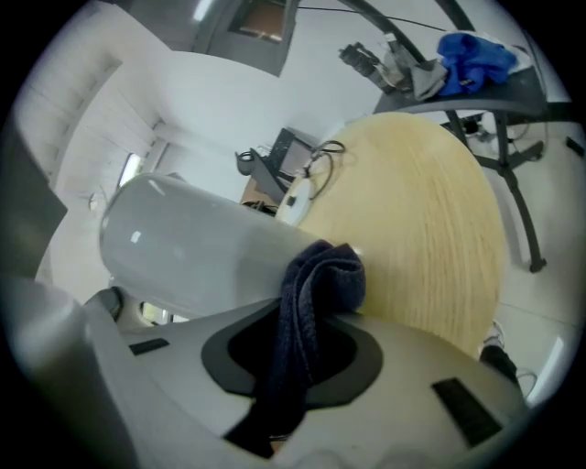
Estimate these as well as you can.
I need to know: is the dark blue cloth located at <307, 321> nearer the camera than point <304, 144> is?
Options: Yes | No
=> Yes
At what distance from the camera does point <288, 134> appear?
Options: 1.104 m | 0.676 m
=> 1.104 m
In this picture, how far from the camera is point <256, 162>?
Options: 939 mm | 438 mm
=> 939 mm
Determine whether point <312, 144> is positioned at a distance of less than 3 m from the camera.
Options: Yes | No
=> Yes
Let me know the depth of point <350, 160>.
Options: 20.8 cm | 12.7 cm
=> 20.8 cm
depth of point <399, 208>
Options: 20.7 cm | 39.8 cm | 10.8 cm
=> 10.8 cm
